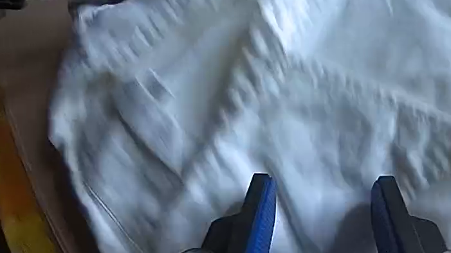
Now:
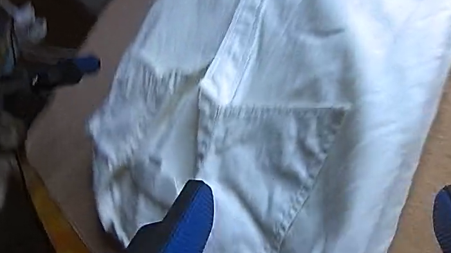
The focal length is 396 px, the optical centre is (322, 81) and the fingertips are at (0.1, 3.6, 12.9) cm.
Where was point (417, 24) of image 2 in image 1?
out of view
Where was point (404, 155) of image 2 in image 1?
out of view
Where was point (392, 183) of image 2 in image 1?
out of view
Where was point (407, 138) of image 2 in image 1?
out of view
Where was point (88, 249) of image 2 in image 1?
[20, 158]
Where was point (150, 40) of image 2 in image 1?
out of view
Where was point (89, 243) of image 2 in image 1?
[24, 151]
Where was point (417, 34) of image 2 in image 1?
out of view
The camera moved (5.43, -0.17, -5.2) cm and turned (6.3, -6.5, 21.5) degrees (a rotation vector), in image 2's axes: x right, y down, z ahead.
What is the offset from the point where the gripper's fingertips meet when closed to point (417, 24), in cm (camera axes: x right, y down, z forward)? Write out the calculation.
Match in image 1: out of view, so can't triangulate
Depth by eye ≈ 18.8 cm
Right of the camera = (x − centre x) × depth ÷ focal length = (417 − 322) × 18.8 ÷ 396 = 4.5 cm
Down from the camera = (y − centre y) × depth ÷ focal length = (24 − 81) × 18.8 ÷ 396 = -2.7 cm
Offset = (right, down, depth) − fingertips = (4.5, -2.7, 18.8) − (0.1, 3.6, 12.9) = (4.4, -6.3, 5.9) cm
Would the fingertips close on that exact spot? no
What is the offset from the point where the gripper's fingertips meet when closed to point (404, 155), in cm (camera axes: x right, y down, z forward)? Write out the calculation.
Match in image 1: out of view, so can't triangulate
Depth by eye ≈ 16.2 cm
Right of the camera ≈ 3.5 cm
Down from the camera ≈ 3.1 cm
Offset = (right, down, depth) − fingertips = (3.5, 3.1, 16.2) − (0.1, 3.6, 12.9) = (3.4, -0.5, 3.3) cm
Would the fingertips close on that exact spot? no
